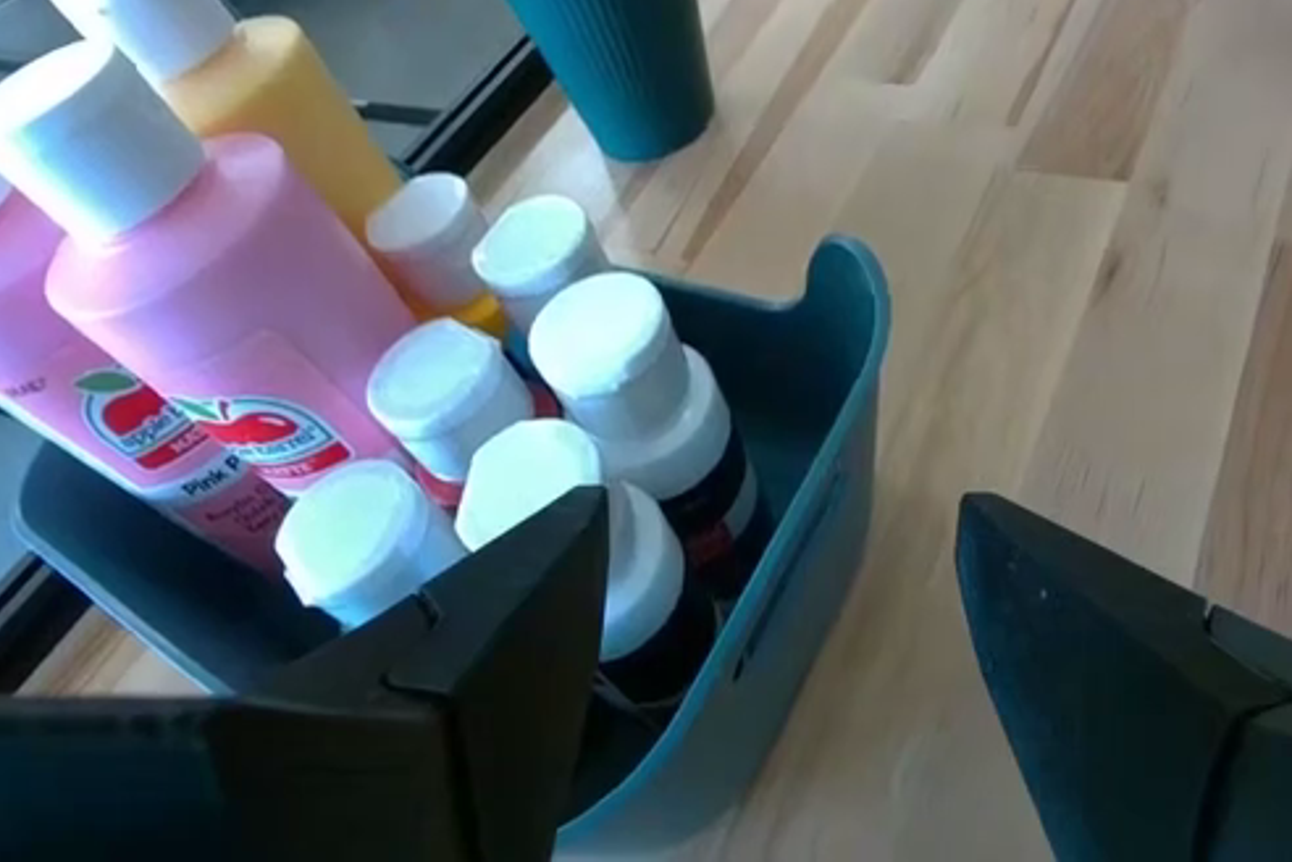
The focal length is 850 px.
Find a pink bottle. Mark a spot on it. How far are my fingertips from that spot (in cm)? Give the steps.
Where the fingertips would meet: at (787, 545), depth ≈ 11.0 cm
Pink bottle: at (216, 279), depth ≈ 14.6 cm
Forward = object depth − fingertip depth = 14.6 − 11.0 = 3.6 cm
Right of the fingertips ≈ -9.5 cm
Down from the fingertips ≈ -3.9 cm
Straight-line distance = √(forward² + right² + down²) = √(3.6² + (-9.5)² + (-3.9)²) = 10.9 cm
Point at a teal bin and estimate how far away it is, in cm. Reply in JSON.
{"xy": [794, 353], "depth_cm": 22.4}
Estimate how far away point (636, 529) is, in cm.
15.4
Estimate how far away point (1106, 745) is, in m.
0.073
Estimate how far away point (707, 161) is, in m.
0.353
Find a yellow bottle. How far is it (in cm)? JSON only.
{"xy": [240, 74], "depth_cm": 18.4}
